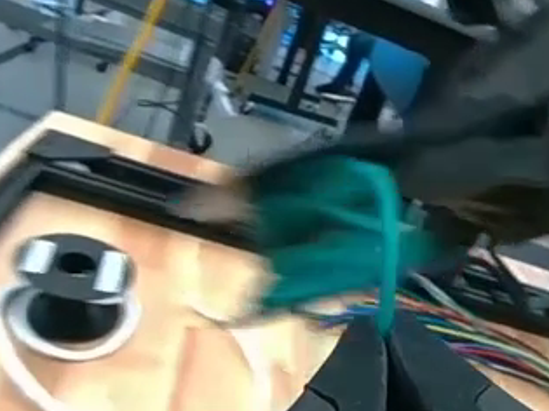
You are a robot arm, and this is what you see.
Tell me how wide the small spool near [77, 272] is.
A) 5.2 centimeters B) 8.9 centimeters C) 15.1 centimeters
A)

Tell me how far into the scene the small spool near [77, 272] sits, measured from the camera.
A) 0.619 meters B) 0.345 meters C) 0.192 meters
B)

